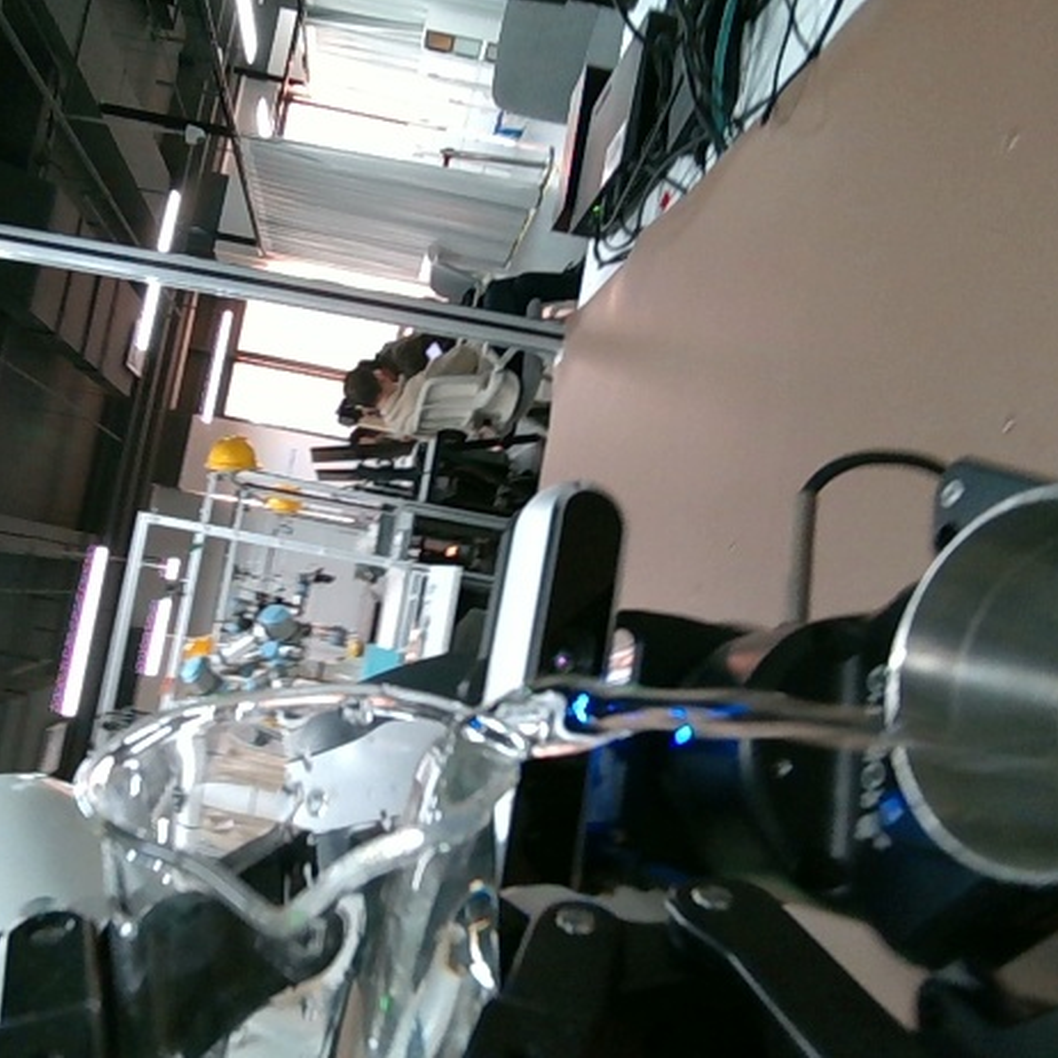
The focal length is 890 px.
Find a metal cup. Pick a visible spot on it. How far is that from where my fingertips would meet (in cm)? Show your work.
Where the fingertips would meet: pixel (340, 834), depth ≈ 16.4 cm
Metal cup: pixel (1013, 692), depth ≈ 16.2 cm
Forward = object depth - fingertip depth = 16.2 - 16.4 = -0.2 cm
Right of the fingertips ≈ 12.4 cm
Down from the fingertips ≈ -2.6 cm
Straight-line distance = sqrt(forward^2 + right^2 + down^2) = sqrt((-0.2)^2 + 12.4^2 + (-2.6)^2) = 12.7 cm
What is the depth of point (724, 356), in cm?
70.3
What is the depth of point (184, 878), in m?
0.105
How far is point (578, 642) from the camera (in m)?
0.192
